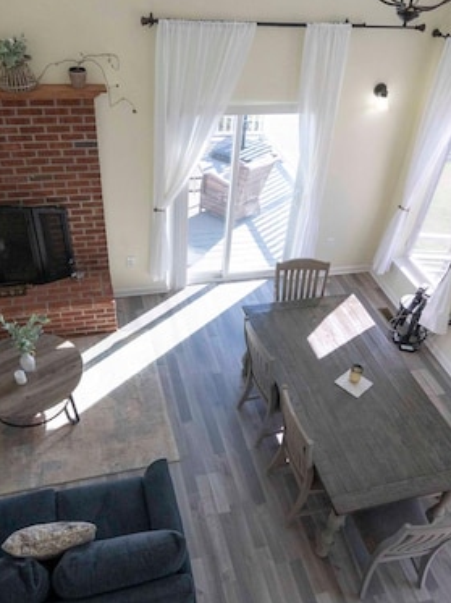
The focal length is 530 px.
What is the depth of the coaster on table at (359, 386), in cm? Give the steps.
Edge pixels: (341, 374), (366, 392)
Physical size ≈ 20.8 cm
Size in pixels = sqrt((366 - 341)^2 + (392 - 374)^2) = 31 px
Distance from the camera = focal length * physical size / size in pixels = 530 * 20.8 / 31 = 355.6 cm
